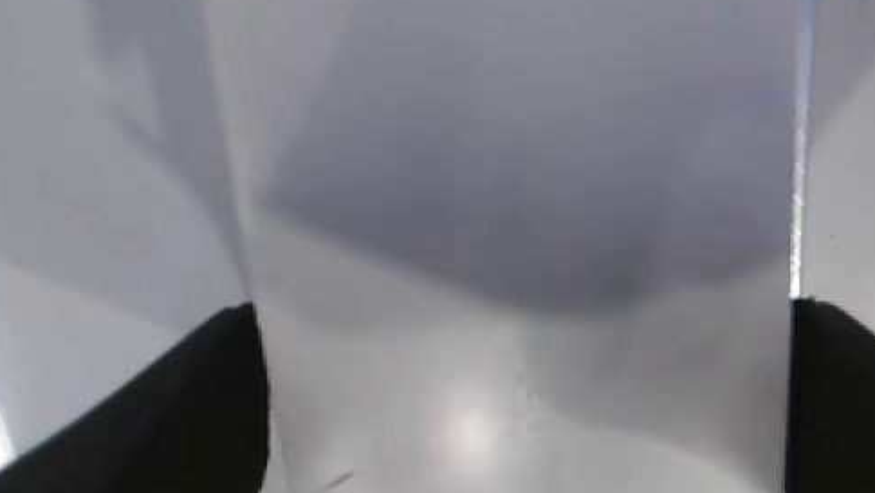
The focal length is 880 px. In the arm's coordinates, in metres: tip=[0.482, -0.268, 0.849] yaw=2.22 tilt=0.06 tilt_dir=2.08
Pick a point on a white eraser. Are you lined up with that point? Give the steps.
White eraser: pixel (511, 208)
Going straight down, the gripper lands at: (522, 358)
Gap right in the picture ≈ -0.002 m
Gap up in the picture ≈ 0.028 m
Picture right, in the arm's axes = (cos(yaw), sin(yaw)) = (cos(2.22), sin(2.22)) = (-0.605, 0.797)
Picture up, in the arm's axes = (-sin(yaw), cos(yaw)) = (-0.797, -0.605)
Move = gap right * picture right + gap up * picture up = -0.002 * (-0.605, 0.797) + 0.028 * (-0.797, -0.605) = (-0.021, -0.019) m
Target = tip + move = (0.482, -0.268) + (-0.021, -0.019) = (0.461, -0.287) m
Distance to move = sqrt((-0.021)^2 + (-0.019)^2) = 0.028 m
Lined up (within 0.02 m)? 0.028 >= 0.02, so no
